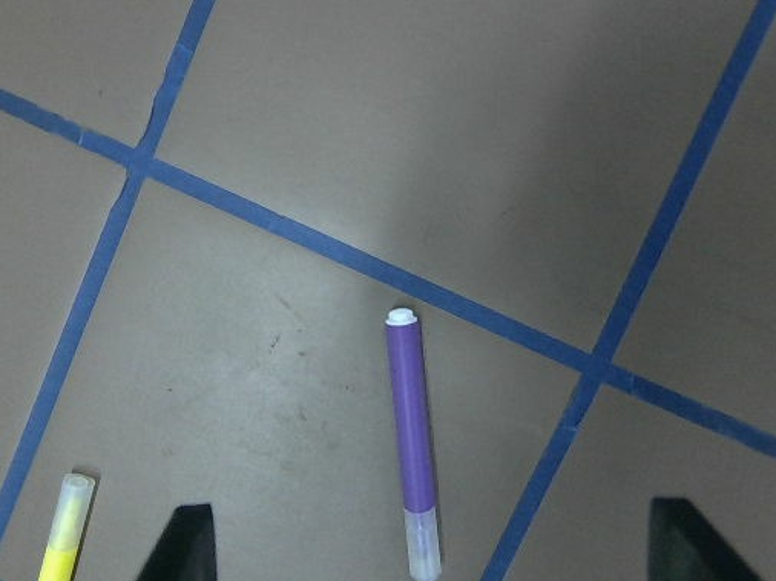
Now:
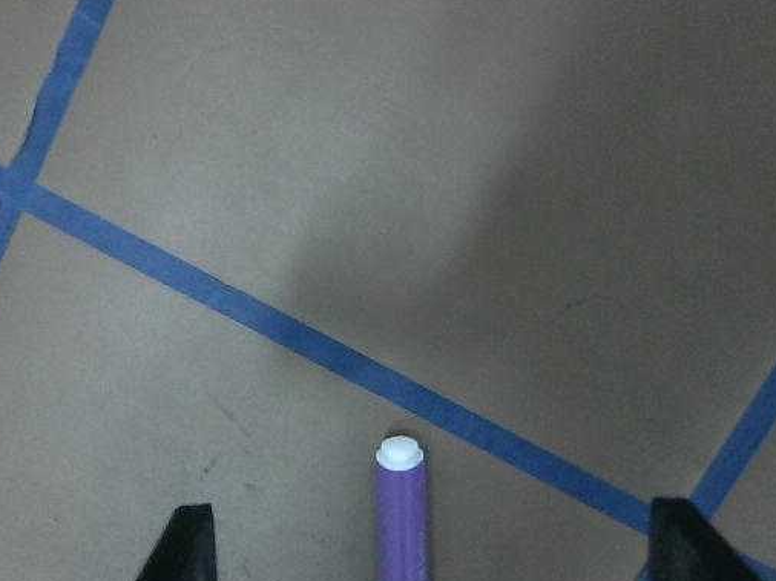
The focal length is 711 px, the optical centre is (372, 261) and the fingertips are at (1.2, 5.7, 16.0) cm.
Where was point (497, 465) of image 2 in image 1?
[467, 325]
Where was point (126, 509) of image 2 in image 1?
[219, 377]
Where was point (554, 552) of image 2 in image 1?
[511, 384]
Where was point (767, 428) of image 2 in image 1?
[645, 285]
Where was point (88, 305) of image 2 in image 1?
[190, 236]
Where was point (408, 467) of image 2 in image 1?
[406, 323]
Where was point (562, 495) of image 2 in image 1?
[512, 343]
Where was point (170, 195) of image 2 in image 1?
[241, 158]
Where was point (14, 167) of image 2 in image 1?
[139, 148]
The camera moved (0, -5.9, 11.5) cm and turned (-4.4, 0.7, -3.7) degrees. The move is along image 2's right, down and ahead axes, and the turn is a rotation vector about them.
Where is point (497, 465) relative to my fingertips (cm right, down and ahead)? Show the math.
In image 1: (467, 325)
Lens distortion: small
Corrected for the turn = (467, 325) rotated by (4.4, -0.7, 3.7) degrees = (455, 276)
Shift in y = 276 - 465 = -189 px
Pixels from centre = 276 - 261 = 15 px
Depth = (focal length * move down - pixels from centre * move ahead) / shift = (711 * (-5.9) - 15 * 11.5) / (-189) = (-4194.9 - 172.5) / (-189) = -4367.4 / (-189) = 23.1 cm
Right of the camera = (x - centre x) * depth / focal length = (497 - 372) * 23.1 / 711 = 4.1 cm
Down from the camera = (y - centre y) * depth / focal length = (465 - 261) * 23.1 / 711 = 6.6 cm
Offset = (right, down, depth) - fingertips = (4.1, 6.6, 23.1) - (1.2, 5.7, 16.0) = (2.9, 0.9, 7.1) cm
Between the fingers? no
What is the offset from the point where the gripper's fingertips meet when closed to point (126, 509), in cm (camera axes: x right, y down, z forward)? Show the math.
In image 1: (219, 377)
Lens distortion: small
Corrected for the turn = (219, 377) rotated by (4.4, -0.7, 3.7) degrees = (206, 312)
Shift in y = 312 - 509 = -197 px
Pixels from centre = 312 - 261 = 51 px
Depth = (focal length * move down - pixels from centre * move ahead) / shift = (711 * (-5.9) - 51 * 11.5) / (-197) = (-4194.9 - 586.5) / (-197) = -4781.4 / (-197) = 24.3 cm
Right of the camera = (x - centre x) * depth / focal length = (126 - 372) * 24.3 / 711 = -8.4 cm
Down from the camera = (y - centre y) * depth / focal length = (509 - 261) * 24.3 / 711 = 8.5 cm
Offset = (right, down, depth) - fingertips = (-8.4, 8.5, 24.3) - (1.2, 5.7, 16.0) = (-9.6, 2.8, 8.3) cm
Between the fingers? no
